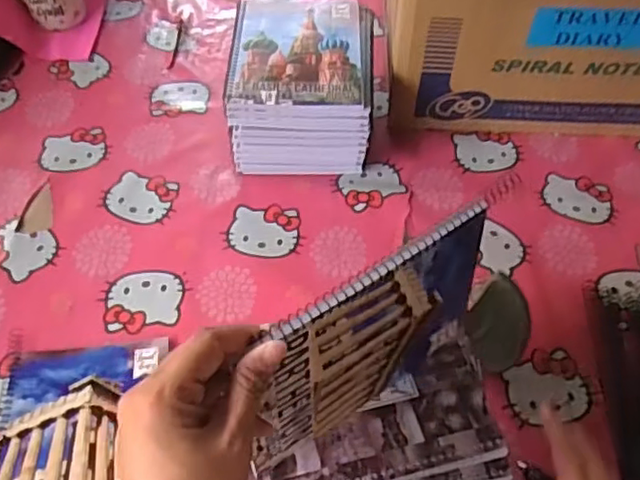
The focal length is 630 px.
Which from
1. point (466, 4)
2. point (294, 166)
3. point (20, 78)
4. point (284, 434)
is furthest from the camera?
point (20, 78)

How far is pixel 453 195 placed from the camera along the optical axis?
0.73 metres

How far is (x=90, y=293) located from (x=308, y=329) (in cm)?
37.7

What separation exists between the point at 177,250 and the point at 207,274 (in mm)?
48

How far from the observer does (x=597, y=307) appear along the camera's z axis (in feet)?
2.14

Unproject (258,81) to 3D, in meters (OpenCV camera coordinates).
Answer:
(-0.068, -0.174, 0.684)

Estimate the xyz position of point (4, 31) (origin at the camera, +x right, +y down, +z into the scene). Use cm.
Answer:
(-43.4, -28.7, 85.8)

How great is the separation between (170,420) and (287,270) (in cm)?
38.2

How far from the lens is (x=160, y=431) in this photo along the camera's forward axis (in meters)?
0.30

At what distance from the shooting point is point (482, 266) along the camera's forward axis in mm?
677

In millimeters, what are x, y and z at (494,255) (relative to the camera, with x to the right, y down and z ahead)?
(191, 17, 685)

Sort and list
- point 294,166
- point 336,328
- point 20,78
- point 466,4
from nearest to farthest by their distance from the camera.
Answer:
1. point 336,328
2. point 466,4
3. point 294,166
4. point 20,78

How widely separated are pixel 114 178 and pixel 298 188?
0.723 feet

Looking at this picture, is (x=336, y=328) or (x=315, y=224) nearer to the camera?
(x=336, y=328)

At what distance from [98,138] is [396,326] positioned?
51.7 cm

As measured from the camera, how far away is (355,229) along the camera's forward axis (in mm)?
709

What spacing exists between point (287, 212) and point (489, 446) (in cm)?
35.6

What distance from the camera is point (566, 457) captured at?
0.49 meters

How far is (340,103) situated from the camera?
671mm

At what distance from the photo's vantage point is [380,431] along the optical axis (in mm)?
465

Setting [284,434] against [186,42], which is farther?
[186,42]

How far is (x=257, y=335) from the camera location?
0.35 meters
